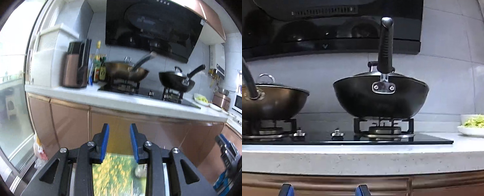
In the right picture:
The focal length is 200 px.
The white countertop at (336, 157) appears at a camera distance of 35.8 cm.
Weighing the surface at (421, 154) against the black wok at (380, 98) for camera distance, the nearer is the surface at (421, 154).
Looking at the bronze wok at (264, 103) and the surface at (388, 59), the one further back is the bronze wok at (264, 103).
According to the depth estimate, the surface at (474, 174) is 38.7 cm from the camera.
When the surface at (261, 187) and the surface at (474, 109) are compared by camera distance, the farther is the surface at (474, 109).
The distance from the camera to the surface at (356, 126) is 68.8 cm.
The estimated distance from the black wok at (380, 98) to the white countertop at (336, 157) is 25.4 cm.
